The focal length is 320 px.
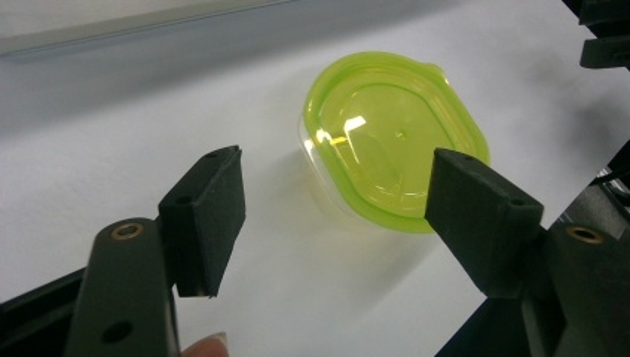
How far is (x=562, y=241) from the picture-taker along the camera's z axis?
67 mm

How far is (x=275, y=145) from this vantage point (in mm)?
209

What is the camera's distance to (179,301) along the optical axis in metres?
0.16

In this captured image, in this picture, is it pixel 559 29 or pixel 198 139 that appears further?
pixel 559 29

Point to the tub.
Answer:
(394, 159)

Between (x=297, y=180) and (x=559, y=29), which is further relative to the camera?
(x=559, y=29)

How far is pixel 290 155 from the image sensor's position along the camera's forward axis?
0.688ft

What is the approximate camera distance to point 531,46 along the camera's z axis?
36.7cm

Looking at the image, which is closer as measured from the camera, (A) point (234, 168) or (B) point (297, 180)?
(A) point (234, 168)

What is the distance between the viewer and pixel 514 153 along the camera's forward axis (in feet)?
0.94

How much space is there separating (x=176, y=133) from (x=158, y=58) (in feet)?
0.18

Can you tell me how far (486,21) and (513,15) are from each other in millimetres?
57

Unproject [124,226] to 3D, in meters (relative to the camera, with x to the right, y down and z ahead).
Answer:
(-0.044, 0.011, 0.075)

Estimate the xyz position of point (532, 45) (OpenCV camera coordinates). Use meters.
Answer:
(0.252, -0.154, 0.370)

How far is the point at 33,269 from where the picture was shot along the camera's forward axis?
143 mm

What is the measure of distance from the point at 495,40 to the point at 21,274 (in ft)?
1.40

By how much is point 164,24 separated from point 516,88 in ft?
1.07

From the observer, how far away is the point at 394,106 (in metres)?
0.18
